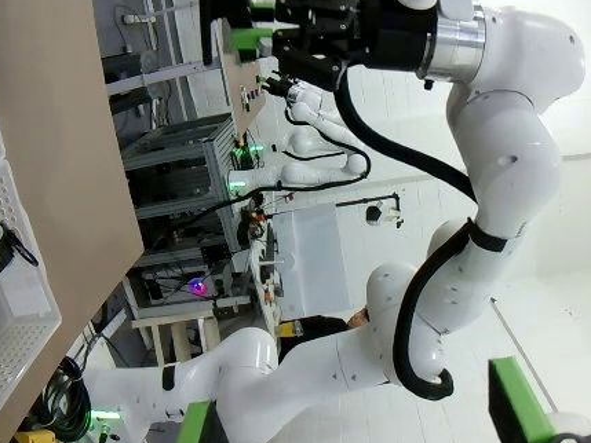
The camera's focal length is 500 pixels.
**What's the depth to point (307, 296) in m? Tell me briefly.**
Depth: 2.88 meters.

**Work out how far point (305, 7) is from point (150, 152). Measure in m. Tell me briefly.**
Roughly 2.18 meters.

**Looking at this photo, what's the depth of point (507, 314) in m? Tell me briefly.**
Looks like 4.22 meters.

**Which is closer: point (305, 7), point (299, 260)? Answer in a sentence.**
I'd say point (305, 7).

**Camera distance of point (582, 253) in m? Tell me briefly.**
Estimated at 4.41 meters.

